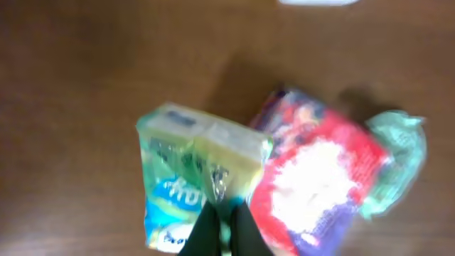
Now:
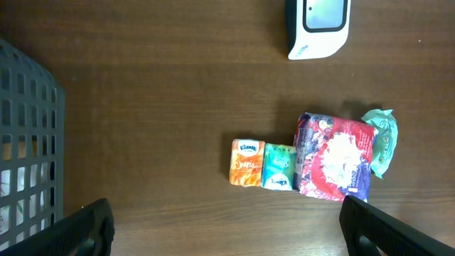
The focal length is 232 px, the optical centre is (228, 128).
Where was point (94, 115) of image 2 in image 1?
out of view
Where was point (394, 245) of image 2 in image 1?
on the gripper
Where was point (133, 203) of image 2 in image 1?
out of view
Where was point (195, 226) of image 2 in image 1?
out of view
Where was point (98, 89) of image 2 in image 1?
out of view
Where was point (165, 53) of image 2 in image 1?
out of view
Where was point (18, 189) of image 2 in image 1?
out of view
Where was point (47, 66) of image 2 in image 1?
out of view
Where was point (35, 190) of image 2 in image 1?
out of view
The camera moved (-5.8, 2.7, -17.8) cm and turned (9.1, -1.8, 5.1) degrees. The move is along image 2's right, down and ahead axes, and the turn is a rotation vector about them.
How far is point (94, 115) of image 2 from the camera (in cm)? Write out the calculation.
Match in image 1: out of view, so can't triangulate
Depth by eye: about 38.2 cm
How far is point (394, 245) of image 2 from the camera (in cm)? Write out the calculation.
Match in image 1: it moves with the camera, so can't triangulate
Depth by eye: about 6.6 cm
